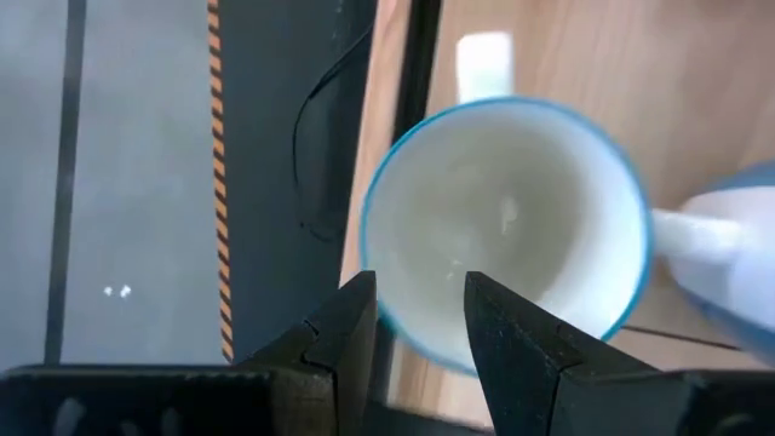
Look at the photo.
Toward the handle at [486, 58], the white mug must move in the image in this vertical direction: up.
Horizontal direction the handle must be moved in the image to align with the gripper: left.
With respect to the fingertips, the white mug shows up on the right side of the frame.
